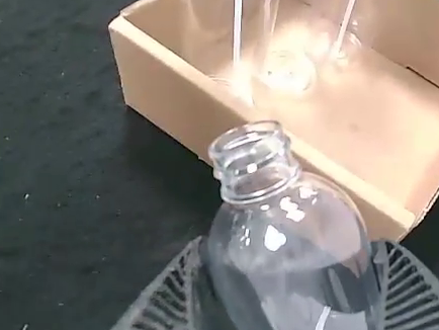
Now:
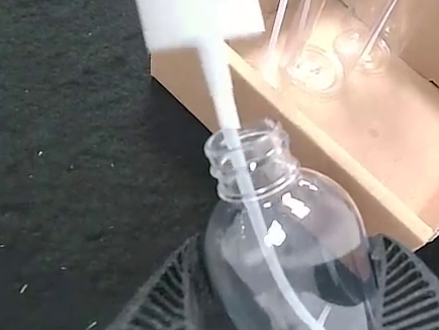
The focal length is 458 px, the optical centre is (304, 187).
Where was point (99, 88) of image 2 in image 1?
[77, 125]
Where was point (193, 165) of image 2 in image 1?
[176, 188]
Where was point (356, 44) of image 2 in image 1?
[326, 41]
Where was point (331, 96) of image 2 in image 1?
[306, 98]
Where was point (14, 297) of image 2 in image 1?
out of view
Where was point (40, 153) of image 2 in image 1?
[27, 196]
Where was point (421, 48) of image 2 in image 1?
[392, 36]
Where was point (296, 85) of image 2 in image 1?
[272, 92]
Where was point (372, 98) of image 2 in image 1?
[350, 93]
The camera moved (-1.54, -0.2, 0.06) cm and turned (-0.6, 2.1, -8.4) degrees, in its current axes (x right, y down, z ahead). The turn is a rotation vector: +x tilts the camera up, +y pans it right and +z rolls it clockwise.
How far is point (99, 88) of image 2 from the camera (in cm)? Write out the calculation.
Same point in image 1: (77, 125)
Lens distortion: small
With the camera's turn undone = (77, 125) rotated by (0.6, -2.1, 8.4) degrees = (67, 84)
Disparity in x = 67 - 99 = -32 px
Pixels from centre = 67 - 304 = -237 px
Depth = (focal length * move right - pixels from centre * move ahead) / disparity = (458 * (-1.54) - (-237) * 0.06) / (-32) = (-705.32 - (-14.22)) / (-32) = -691.1 / (-32) = 21.6 cm
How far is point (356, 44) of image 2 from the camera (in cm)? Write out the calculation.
Same point in image 1: (326, 41)
Lens distortion: small
With the camera's turn undone = (326, 41) rotated by (0.6, -2.1, 8.4) degrees = (331, 40)
Disparity in x = 331 - 356 = -25 px
Pixels from centre = 331 - 304 = 27 px
Depth = (focal length * move right - pixels from centre * move ahead) / disparity = (458 * (-1.54) - 27 * 0.06) / (-25) = (-705.32 - 1.62) / (-25) = -706.94 / (-25) = 28.3 cm
